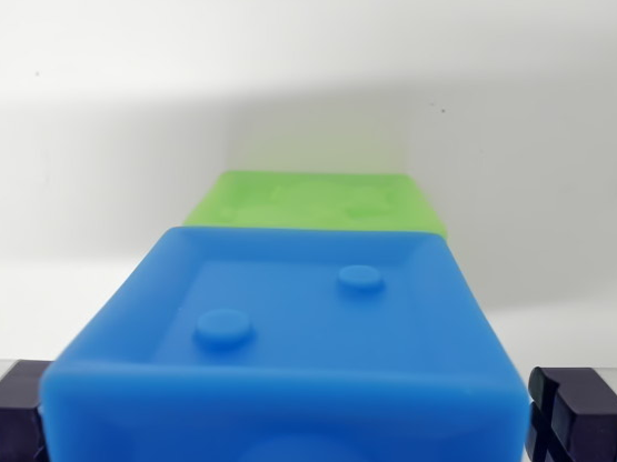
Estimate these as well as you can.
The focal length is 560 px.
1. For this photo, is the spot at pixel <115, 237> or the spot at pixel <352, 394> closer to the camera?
the spot at pixel <352, 394>
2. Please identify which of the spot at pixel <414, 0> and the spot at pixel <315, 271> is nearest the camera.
the spot at pixel <315, 271>
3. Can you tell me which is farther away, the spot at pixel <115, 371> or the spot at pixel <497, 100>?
the spot at pixel <497, 100>
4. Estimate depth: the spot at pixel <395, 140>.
about 6.2 in
